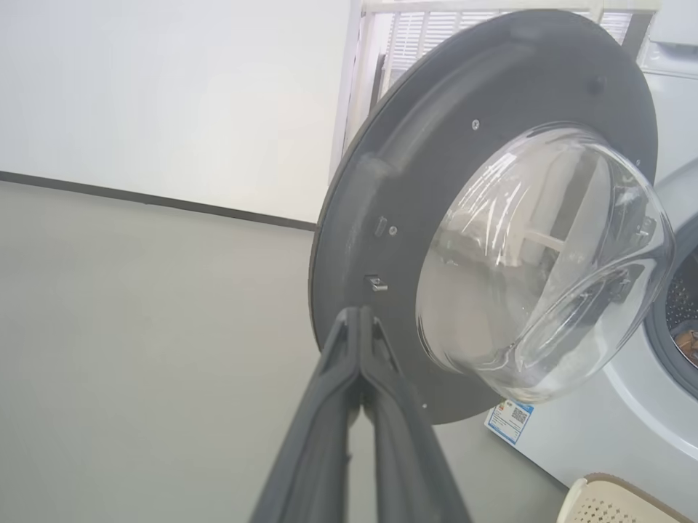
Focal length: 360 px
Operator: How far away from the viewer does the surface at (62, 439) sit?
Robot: approximately 0.61 metres
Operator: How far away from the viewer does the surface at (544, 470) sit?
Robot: approximately 0.67 metres
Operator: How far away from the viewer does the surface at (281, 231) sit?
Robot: approximately 1.60 metres
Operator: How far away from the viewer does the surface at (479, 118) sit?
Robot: approximately 0.26 metres
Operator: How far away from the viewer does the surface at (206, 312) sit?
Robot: approximately 1.00 metres
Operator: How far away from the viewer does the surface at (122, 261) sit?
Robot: approximately 1.19 metres
